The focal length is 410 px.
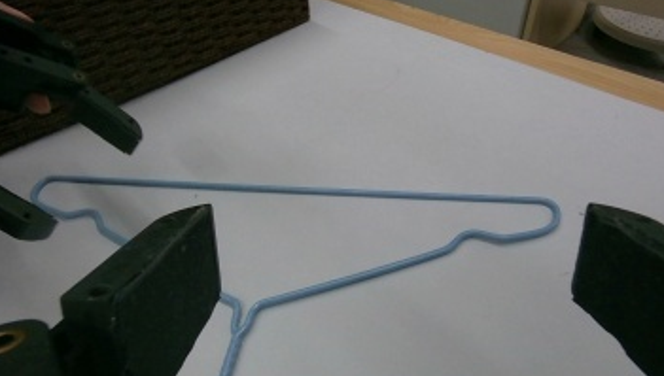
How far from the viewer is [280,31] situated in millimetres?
501

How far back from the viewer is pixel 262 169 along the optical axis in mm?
331

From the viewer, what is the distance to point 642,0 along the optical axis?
3.644 feet

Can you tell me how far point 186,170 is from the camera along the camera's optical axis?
1.105ft

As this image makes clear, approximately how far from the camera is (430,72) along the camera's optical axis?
0.42 metres

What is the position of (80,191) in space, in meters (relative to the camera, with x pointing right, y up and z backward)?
(-0.193, -0.003, -0.328)

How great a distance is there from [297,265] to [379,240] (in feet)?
0.18

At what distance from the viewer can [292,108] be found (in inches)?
15.31

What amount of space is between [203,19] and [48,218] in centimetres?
29.2

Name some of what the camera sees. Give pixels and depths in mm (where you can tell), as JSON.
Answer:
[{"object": "basket", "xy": [148, 17], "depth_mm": 393}, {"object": "hanger", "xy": [337, 193]}]

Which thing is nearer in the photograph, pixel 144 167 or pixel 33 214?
pixel 33 214

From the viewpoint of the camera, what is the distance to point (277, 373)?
0.21 meters

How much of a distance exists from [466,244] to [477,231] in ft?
0.04

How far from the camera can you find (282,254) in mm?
269

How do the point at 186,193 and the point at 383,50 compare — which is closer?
the point at 186,193

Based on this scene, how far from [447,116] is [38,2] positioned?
1.124 feet

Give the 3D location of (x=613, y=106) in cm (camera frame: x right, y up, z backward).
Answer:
(25.4, 7.3, -35.3)

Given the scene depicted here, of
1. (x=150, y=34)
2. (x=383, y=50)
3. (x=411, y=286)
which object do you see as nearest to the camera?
(x=411, y=286)
